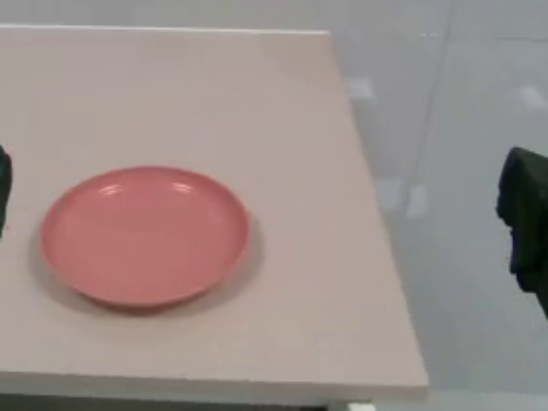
How far is the surface at column 181, row 354 from where the picture was taken, in centimeters?
43.7

Guess how far the surface at column 409, row 136 is from the lens. (in centimeters)
100.2

From this vantage point, how far off is the surface at column 366, row 201, in centimeters?
58.5

How much distance separates the camera from the surface at column 513, row 52, in centimeters?
92.2

